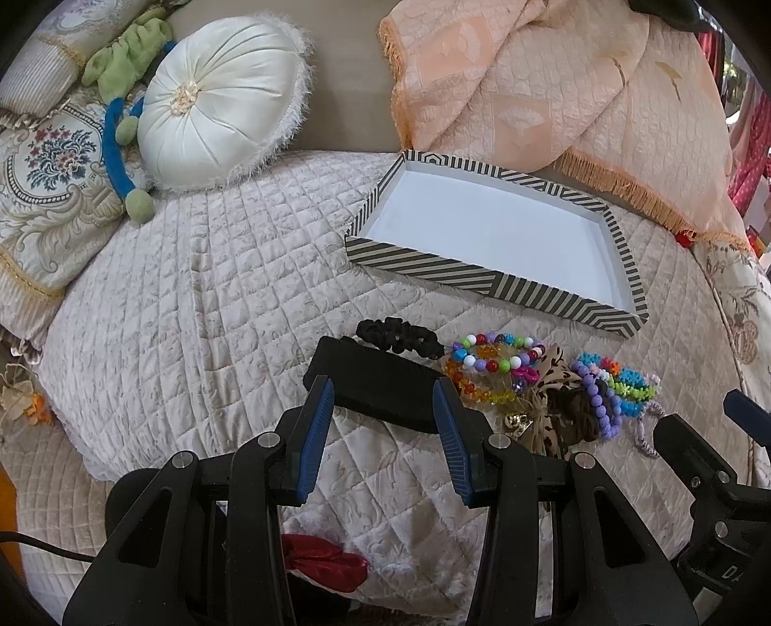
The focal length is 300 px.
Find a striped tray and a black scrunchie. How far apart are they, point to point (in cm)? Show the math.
Striped tray: at (510, 288), depth ~ 25.5 cm
Black scrunchie: at (397, 335), depth ~ 23.2 cm
Gap in the image plane ~ 11.3 cm
Depth gap = 25.5 - 23.2 = 2.3 cm
Straight-line distance = sqrt(gap in the image plane**2 + depth gap**2) = sqrt(11.3**2 + 2.3**2) = 11.5 cm
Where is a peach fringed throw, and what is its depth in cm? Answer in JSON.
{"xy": [501, 113], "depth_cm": 37.5}
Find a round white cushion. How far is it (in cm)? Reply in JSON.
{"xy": [226, 96], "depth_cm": 33.0}
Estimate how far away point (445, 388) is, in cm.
11.0
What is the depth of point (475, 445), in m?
0.08
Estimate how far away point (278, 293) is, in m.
0.28
